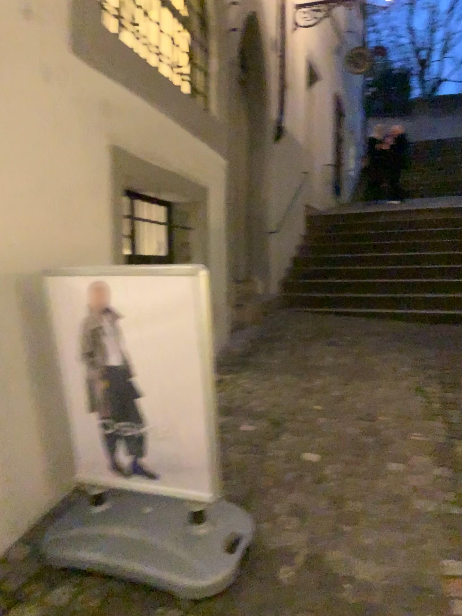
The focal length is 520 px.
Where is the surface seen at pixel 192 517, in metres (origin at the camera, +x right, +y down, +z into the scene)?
(-0.14, 0.82, 1.95)

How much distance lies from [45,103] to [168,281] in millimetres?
1053

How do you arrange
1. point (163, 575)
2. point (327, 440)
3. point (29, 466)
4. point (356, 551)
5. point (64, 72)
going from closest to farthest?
point (163, 575) → point (356, 551) → point (29, 466) → point (64, 72) → point (327, 440)

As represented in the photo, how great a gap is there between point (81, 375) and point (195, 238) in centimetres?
246

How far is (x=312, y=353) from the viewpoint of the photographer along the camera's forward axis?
4559 millimetres

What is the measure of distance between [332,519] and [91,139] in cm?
209

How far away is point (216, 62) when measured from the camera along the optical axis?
181 inches

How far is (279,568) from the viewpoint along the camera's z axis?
1.89 m

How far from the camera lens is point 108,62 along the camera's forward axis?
270 cm

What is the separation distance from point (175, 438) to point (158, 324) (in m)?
0.44

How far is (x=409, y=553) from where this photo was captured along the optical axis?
1955 millimetres

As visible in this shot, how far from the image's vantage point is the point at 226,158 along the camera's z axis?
484 cm

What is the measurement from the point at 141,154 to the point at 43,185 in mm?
1007

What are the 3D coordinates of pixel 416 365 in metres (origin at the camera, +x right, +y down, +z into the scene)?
(1.50, 0.52, 4.15)

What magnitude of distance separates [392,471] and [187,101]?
289 cm

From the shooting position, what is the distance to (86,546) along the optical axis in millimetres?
1909

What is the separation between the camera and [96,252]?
2.64 meters

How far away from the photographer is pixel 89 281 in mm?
1889

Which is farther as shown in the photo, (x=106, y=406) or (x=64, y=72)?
(x=64, y=72)

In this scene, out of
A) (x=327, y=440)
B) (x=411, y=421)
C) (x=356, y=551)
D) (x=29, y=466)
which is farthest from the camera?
(x=411, y=421)

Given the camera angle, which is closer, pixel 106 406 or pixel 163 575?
pixel 163 575

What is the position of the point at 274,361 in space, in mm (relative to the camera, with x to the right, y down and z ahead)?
(379, 511, 4406)
